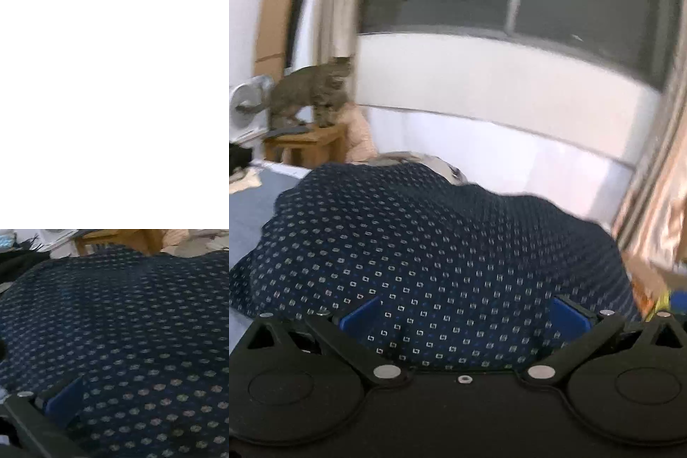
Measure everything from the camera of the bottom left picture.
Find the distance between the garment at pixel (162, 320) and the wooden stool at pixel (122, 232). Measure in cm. 98.2cm
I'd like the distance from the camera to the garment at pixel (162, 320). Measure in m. 0.288m
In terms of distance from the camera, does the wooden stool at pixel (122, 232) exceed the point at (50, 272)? yes
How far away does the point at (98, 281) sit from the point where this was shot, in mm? 389mm
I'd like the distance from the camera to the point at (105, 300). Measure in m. 0.345m
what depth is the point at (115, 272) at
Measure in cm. 41.9cm
